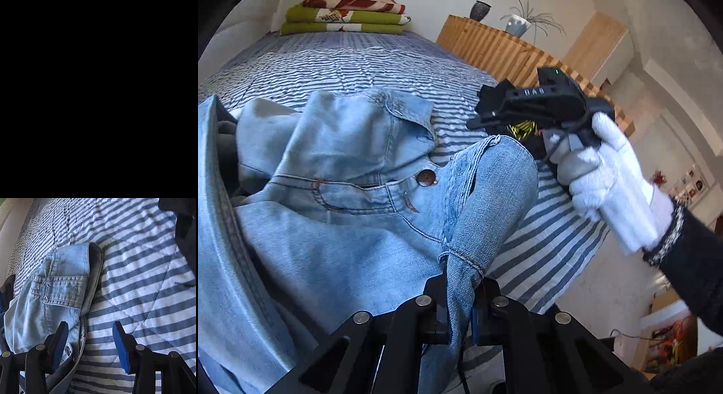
- the spot at pixel (x=92, y=285) range from camera: 17 cm
- the spot at pixel (x=155, y=232) compared to the spot at pixel (x=26, y=218), nearer: The spot at pixel (x=155, y=232)
- greater camera distance (the spot at pixel (x=86, y=251), the spot at pixel (x=4, y=273)): The spot at pixel (x=4, y=273)
- camera distance difference the spot at pixel (x=78, y=265) vs the spot at pixel (x=168, y=254): 7 cm
